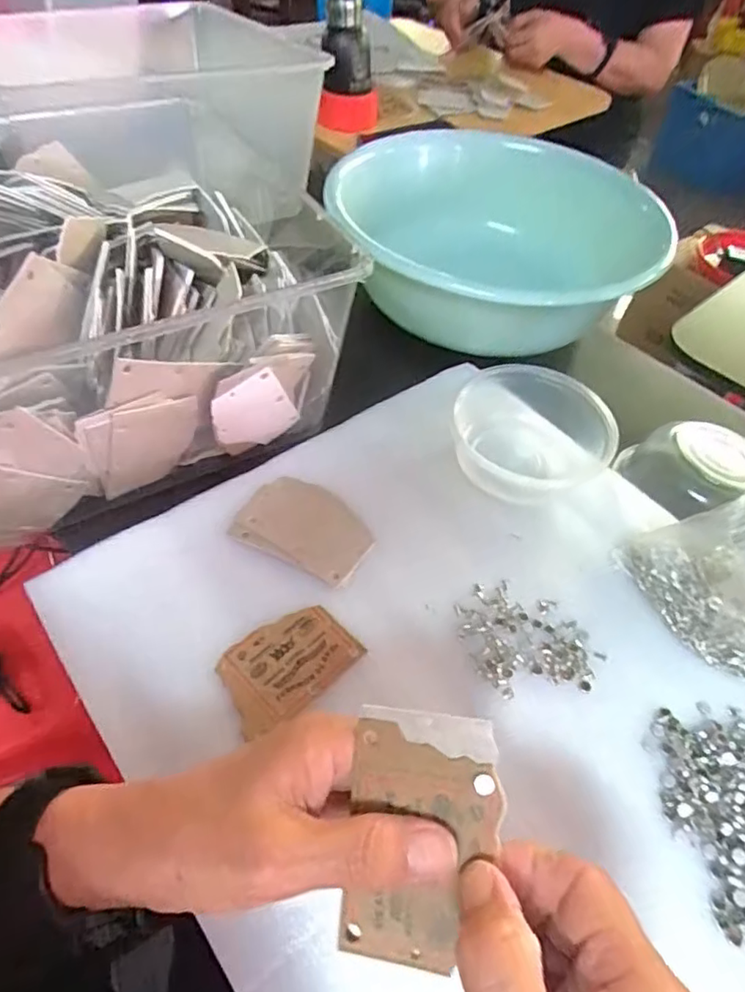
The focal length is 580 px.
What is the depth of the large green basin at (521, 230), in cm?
53.8
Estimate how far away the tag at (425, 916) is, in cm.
21.5
